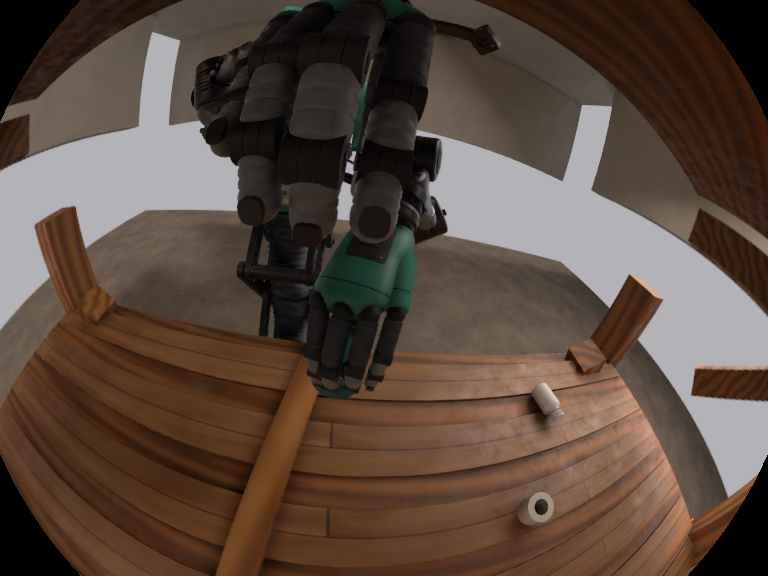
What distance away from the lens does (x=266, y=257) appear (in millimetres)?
2295

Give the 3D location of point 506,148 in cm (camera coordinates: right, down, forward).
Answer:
(176.9, -201.5, 295.9)

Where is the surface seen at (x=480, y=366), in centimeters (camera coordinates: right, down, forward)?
(20.7, 16.8, 49.6)

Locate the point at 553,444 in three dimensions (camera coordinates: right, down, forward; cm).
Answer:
(32.1, 29.6, 33.6)

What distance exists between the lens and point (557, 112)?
2.562 meters

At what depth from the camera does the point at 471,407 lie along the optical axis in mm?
413

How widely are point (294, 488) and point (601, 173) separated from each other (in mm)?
3733

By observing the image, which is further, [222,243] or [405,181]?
[222,243]

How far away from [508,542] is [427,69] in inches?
19.28

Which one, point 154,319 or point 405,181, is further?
point 154,319

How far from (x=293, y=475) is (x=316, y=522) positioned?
0.076 meters

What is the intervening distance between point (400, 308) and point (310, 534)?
305 millimetres

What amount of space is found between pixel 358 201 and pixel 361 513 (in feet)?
1.169

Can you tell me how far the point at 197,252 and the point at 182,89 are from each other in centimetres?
274.4

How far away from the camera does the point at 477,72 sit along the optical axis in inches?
92.13

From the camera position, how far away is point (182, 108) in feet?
7.181

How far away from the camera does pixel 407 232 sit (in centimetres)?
22.1

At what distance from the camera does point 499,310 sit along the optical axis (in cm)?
223.5

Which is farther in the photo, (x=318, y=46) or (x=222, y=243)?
(x=222, y=243)

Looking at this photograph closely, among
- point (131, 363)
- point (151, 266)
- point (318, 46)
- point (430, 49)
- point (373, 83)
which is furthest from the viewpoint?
point (151, 266)

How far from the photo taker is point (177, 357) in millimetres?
356

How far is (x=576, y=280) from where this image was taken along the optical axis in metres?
3.488

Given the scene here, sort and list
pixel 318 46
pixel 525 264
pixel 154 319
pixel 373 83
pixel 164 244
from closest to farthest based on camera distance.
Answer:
pixel 318 46 < pixel 373 83 < pixel 154 319 < pixel 164 244 < pixel 525 264
